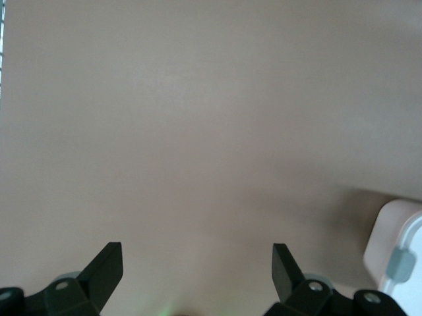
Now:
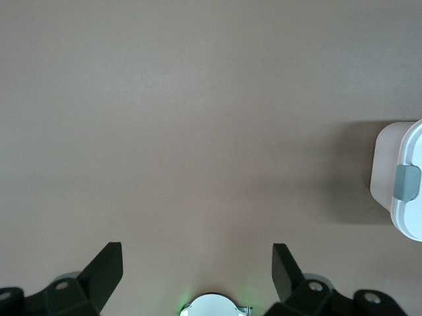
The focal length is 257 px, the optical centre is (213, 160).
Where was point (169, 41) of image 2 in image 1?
[205, 74]
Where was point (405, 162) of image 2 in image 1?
[402, 246]
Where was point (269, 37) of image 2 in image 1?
[300, 92]
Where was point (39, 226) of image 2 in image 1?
[42, 215]
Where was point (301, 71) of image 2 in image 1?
[323, 131]
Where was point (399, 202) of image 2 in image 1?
[389, 280]
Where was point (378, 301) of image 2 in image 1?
on the gripper
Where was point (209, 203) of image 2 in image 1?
[207, 232]
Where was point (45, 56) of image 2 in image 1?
[88, 61]
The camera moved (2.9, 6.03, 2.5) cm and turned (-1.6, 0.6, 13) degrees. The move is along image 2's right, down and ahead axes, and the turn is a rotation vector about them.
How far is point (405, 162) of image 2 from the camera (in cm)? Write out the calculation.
In image 1: (402, 246)
Lens distortion: small
Without the rotation = (402, 246) rotated by (1.6, -0.6, -13) degrees = (410, 194)
Shift in y = 194 - 162 = 32 px
Pixels from centre = 194 - 160 = 34 px
Depth = (focal length * move down - pixels from centre * move ahead) / shift = (257 * 6.03 - 34 * 2.5) / 32 = (1549.71 - 85) / 32 = 1464.71 / 32 = 45.8 cm
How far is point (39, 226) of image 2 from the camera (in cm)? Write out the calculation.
In image 1: (42, 215)
Lens distortion: small
Without the rotation = (42, 215) rotated by (1.6, -0.6, -13) degrees = (55, 245)
Shift in y = 245 - 226 = 19 px
Pixels from centre = 245 - 160 = 85 px
Depth = (focal length * move down - pixels from centre * move ahead) / shift = (257 * 6.03 - 85 * 2.5) / 19 = (1549.71 - 212.5) / 19 = 1337.21 / 19 = 70.4 cm
